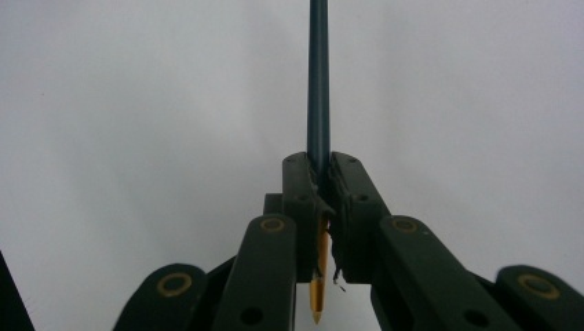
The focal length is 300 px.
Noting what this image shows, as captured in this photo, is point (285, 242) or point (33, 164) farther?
point (33, 164)

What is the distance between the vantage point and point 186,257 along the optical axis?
0.161 m

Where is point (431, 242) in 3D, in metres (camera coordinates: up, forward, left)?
(-0.017, 0.066, -0.031)

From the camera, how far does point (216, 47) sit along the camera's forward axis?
0.176 metres

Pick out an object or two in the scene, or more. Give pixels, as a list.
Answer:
- shaft (317, 76)

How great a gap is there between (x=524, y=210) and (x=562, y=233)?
0.069ft

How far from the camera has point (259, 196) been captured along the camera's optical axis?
16.3 centimetres

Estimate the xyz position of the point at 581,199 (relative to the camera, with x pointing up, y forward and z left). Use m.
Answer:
(-0.017, 0.153, -0.149)

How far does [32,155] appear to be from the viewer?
0.174 metres

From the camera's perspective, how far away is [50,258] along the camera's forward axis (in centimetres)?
16.6

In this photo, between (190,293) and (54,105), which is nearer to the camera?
(190,293)

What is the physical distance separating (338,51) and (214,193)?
0.106 metres

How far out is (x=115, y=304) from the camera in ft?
0.526

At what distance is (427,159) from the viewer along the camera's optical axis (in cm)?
16.0

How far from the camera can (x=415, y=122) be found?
6.41 inches

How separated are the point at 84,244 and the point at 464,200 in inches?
8.18

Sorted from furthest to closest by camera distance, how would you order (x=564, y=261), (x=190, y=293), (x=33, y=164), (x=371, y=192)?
(x=33, y=164) > (x=564, y=261) > (x=371, y=192) > (x=190, y=293)

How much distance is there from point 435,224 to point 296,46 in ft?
0.407
